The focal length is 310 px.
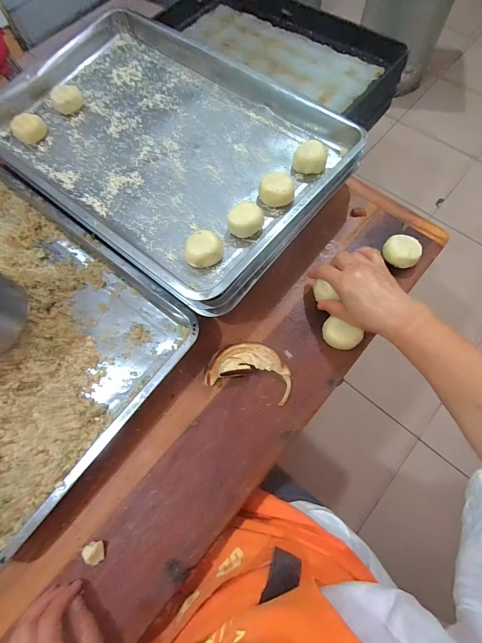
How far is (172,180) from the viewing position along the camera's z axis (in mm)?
517

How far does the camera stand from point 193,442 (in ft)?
1.403

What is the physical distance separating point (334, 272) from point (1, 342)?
45.1 cm

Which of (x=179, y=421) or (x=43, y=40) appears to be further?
(x=43, y=40)

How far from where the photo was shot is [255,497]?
44.0 centimetres

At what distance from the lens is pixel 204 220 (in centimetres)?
48.4

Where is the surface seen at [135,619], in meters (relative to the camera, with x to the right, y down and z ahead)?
(-0.119, 0.337, 0.352)

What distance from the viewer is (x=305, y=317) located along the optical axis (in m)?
0.476

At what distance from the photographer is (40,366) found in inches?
17.92

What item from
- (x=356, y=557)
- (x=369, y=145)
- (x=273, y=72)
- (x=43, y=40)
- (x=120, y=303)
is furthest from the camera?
(x=43, y=40)

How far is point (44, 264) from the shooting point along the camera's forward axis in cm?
53.5

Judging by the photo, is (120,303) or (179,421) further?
(120,303)

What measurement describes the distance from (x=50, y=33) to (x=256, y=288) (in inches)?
95.73

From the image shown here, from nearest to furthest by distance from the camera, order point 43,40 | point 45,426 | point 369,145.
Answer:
point 45,426, point 369,145, point 43,40

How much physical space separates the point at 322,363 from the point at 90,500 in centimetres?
36.1

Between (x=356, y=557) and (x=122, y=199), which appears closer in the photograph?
(x=356, y=557)

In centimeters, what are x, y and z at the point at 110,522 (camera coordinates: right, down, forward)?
(-16.4, 25.3, 39.3)

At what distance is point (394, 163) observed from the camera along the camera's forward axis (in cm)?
136.0

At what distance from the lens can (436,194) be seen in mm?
1300

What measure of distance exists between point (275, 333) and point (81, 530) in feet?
1.196

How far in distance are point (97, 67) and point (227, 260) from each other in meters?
0.538

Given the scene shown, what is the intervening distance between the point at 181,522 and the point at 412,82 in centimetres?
186.0

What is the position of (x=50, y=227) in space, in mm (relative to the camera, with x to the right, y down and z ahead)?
(-338, -168, 554)
